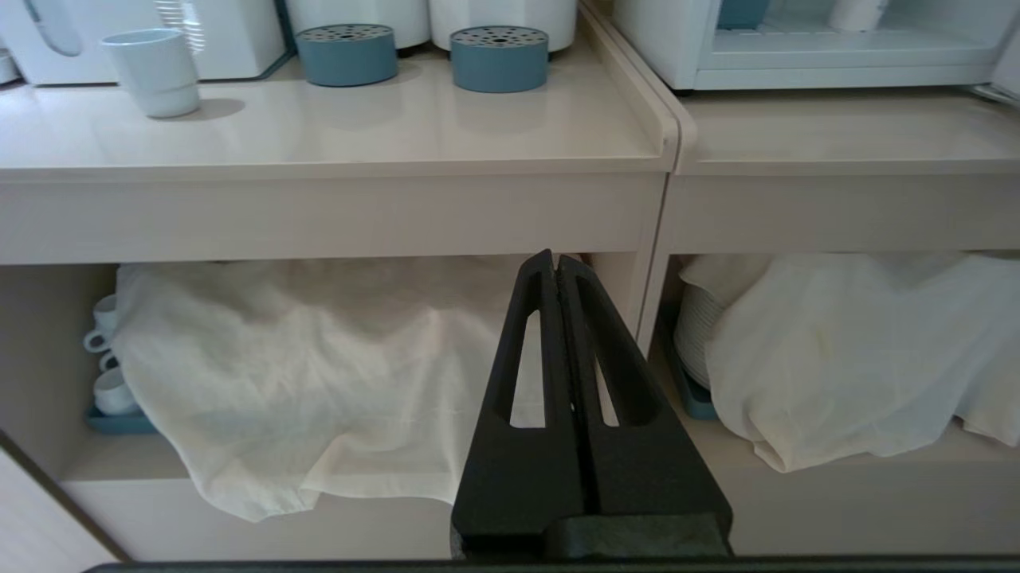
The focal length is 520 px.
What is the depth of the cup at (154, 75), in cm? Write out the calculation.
Actual size ≈ 9.6 cm
Edge pixels: (140, 30), (168, 117)
Size in the image = √((168 - 140)² + (117 - 30)²) = 91 px
Depth = focal length · actual size / size in the image = 520 · 9.6 / 91 = 54.9 cm
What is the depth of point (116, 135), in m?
0.516
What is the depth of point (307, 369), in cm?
75.9
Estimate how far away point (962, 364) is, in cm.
75.8
